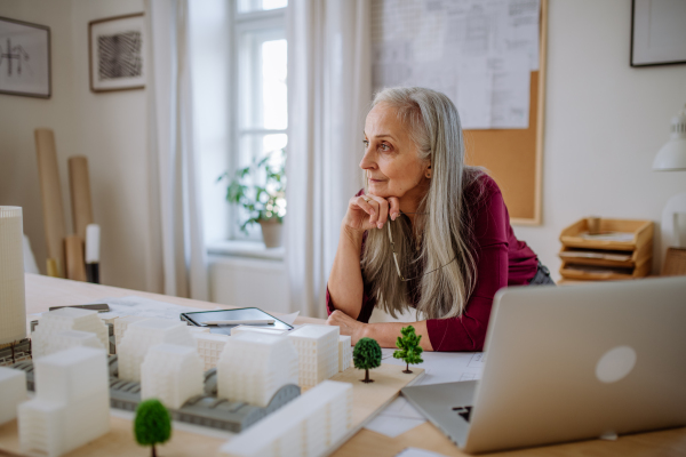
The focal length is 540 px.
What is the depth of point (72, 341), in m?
0.882
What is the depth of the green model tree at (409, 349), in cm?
100.6
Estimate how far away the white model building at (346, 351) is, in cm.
102.1
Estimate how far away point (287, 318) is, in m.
1.411
